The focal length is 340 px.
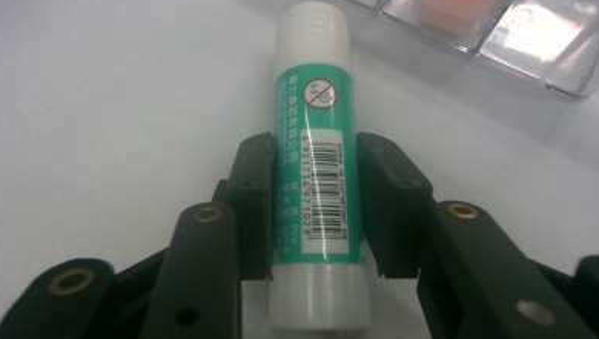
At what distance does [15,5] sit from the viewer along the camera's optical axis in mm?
138

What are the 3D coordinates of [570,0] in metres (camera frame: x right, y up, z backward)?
(0.114, 0.071, -0.141)

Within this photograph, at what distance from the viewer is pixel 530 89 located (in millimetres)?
125

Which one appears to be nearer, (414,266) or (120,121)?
(414,266)

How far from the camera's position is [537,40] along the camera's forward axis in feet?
0.432

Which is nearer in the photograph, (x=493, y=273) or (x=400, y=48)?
(x=493, y=273)

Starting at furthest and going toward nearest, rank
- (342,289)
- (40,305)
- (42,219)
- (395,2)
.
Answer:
(395,2) > (42,219) > (342,289) > (40,305)

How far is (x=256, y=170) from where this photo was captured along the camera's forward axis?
77 mm

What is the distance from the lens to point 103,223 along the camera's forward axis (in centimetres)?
10.4

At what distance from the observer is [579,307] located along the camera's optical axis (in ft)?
0.191

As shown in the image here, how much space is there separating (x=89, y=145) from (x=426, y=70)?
12.6 centimetres

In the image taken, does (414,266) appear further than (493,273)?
Yes

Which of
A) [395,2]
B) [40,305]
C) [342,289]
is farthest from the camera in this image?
[395,2]

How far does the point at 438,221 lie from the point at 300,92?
0.046 metres

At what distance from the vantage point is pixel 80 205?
106mm

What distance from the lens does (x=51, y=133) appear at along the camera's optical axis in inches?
4.56

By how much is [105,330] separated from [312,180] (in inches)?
2.04

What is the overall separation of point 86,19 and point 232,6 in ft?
0.201

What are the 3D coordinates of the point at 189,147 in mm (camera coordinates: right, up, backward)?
(-38, 7, -114)

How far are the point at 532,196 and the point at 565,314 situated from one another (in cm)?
7.4

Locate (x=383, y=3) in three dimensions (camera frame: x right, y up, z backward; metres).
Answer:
(0.033, 0.066, -0.132)

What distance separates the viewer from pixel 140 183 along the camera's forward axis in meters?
0.110

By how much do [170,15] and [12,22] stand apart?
65mm
